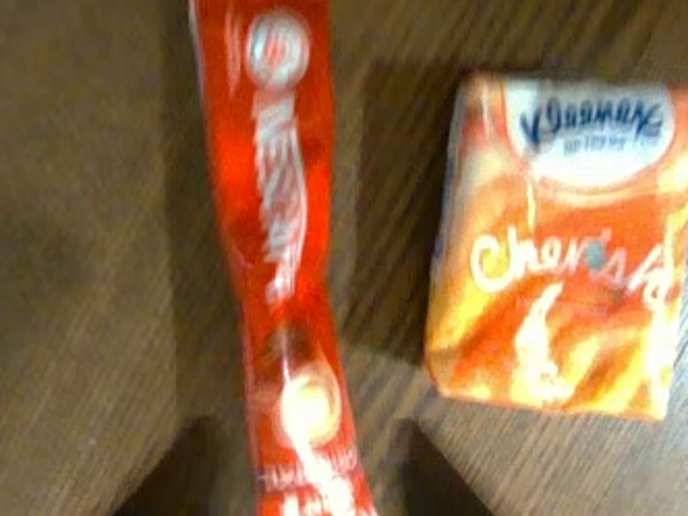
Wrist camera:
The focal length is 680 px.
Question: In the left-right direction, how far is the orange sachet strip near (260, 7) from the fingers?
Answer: 0.4 in to the left

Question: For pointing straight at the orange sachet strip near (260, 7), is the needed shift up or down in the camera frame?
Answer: up

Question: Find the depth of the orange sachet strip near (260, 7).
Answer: 5.9 in

